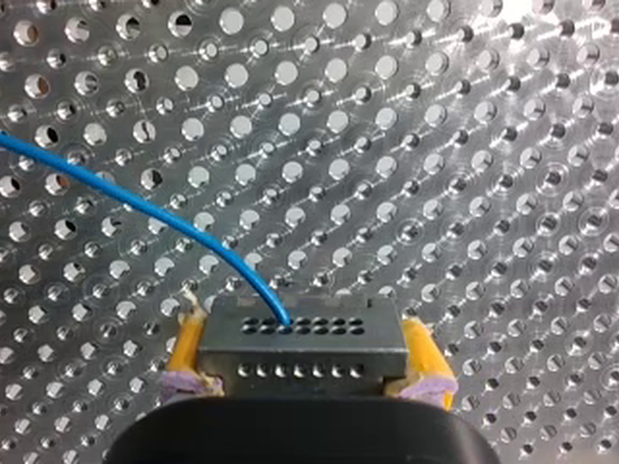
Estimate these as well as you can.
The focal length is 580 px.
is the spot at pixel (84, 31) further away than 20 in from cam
No.
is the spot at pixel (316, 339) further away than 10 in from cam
No.
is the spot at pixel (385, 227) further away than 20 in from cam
No.
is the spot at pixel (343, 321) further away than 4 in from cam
Yes.
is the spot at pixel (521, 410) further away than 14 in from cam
No.
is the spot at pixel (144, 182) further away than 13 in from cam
No.
